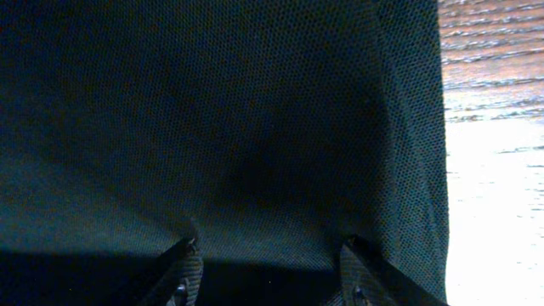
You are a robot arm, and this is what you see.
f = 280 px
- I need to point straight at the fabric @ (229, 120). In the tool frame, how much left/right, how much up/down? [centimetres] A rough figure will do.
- Move the gripper 1cm left and 4cm up.
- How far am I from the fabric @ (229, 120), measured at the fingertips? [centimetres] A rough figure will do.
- Distance is 5cm.
